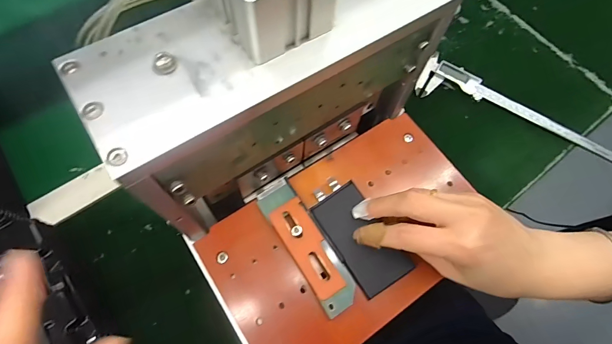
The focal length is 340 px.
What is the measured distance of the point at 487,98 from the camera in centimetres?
47.0

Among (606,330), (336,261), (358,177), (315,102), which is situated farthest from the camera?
(606,330)

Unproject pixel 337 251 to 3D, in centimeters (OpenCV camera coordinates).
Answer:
(2.5, 6.3, 27.2)

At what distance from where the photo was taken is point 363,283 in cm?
26.7

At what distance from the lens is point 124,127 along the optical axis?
0.537 feet

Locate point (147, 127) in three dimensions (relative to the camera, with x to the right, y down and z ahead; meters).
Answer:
(-0.077, -0.022, 0.165)

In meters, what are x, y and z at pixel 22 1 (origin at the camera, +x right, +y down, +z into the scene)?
(-0.432, -0.259, 0.517)

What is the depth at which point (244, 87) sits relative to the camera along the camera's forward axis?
175 mm

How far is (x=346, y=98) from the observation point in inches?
9.55

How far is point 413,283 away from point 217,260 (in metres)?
0.156

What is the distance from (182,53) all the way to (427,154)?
0.746ft

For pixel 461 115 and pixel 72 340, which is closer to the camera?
pixel 72 340

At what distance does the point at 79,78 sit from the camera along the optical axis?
0.171 m

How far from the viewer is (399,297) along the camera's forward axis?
0.878 ft

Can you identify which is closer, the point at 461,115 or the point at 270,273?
the point at 270,273

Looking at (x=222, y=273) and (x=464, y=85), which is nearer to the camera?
(x=222, y=273)

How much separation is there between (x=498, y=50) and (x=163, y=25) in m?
0.518

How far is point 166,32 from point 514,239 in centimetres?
26.1

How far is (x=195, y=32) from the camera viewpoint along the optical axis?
7.32 inches

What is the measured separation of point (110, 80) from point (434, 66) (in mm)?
430

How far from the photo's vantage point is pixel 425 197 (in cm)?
24.2

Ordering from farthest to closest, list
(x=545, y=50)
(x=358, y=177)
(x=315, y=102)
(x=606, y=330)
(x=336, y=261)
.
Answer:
(x=545, y=50) → (x=606, y=330) → (x=358, y=177) → (x=336, y=261) → (x=315, y=102)

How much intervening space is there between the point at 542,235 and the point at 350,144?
0.548ft
